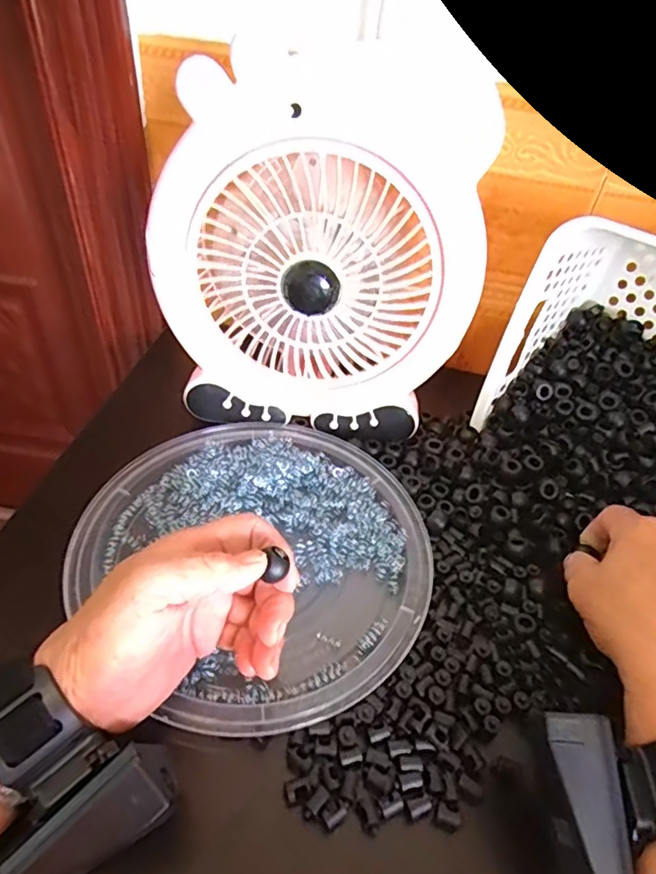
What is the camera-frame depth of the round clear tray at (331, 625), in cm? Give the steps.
Edge pixels: (60, 579), (434, 579)
Actual size across the line of sight ~ 26.2 cm
Size in the image = 434 - 60 = 374 px
Focal length ~ 550 px
Distance = focal length * actual size / size in the image = 550 * 26.2 / 374 = 38.5 cm
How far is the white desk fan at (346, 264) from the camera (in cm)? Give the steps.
Edge pixels: (334, 47), (336, 436)
Actual size across the line of sight ~ 28.8 cm
Size in the image = sqrt((336 - 334)**2 + (436 - 47)**2) = 389 px
Distance = focal length * actual size / size in the image = 550 * 28.8 / 389 = 40.7 cm
